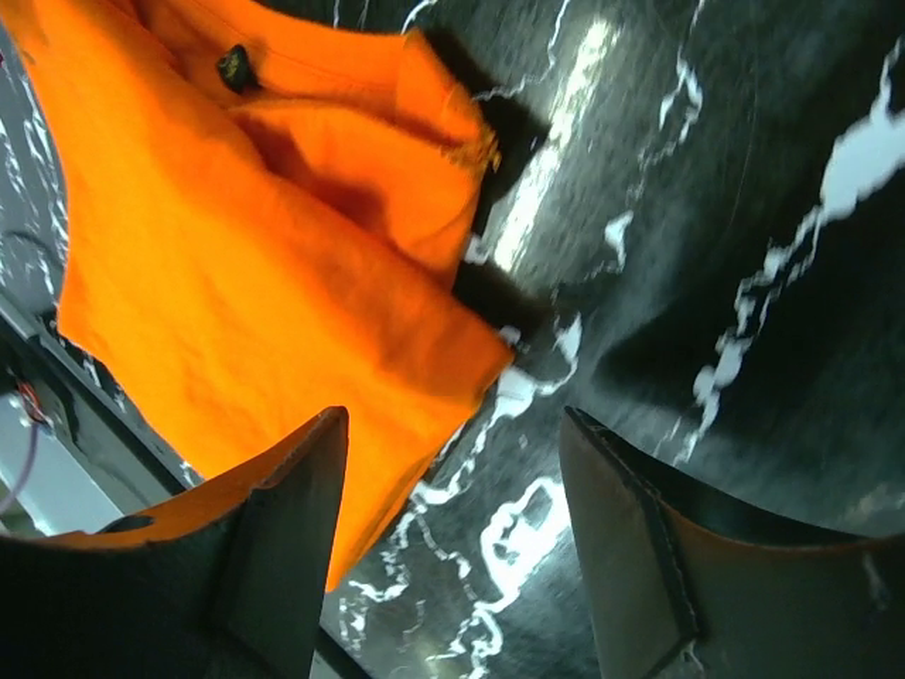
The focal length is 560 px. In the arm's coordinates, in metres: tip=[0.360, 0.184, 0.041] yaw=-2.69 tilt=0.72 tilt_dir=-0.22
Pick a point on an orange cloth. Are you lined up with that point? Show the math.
Orange cloth: pixel (269, 236)
Where the gripper would land, going straight down: (469, 403)
Gap right in the picture ≈ -0.060 m
Gap up in the picture ≈ 0.042 m
Picture right, in the arm's axes = (cos(yaw), sin(yaw)) = (cos(-2.69), sin(-2.69)) = (-0.900, -0.436)
Picture up, in the arm's axes = (-sin(yaw), cos(yaw)) = (0.436, -0.900)
Move = gap right × picture right + gap up × picture up = -0.060 × (-0.900, -0.436) + 0.042 × (0.436, -0.900) = (0.072, -0.012) m
Target = tip + move = (0.360, 0.184) + (0.072, -0.012) = (0.432, 0.172) m
Length of the move = √(0.072² + (-0.012)²) = 0.073 m
Lined up (within 0.02 m)? 0.073 ≥ 0.02, so no
